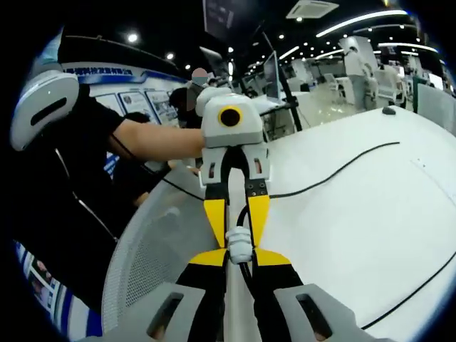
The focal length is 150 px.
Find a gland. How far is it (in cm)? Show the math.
Pixel: (240, 246)
Endpoints: (227, 246), (251, 243)
Apparent size = √((251 − 227)² + (246 − 243)²) = 24 px
True size ≈ 1.8 cm
Distance from the camera = focal length × true size ÷ apparent size = 150 × 1.8 ÷ 24 = 11.2 cm
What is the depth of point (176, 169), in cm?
38.2
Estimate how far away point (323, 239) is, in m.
0.206
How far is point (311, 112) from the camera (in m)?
1.748
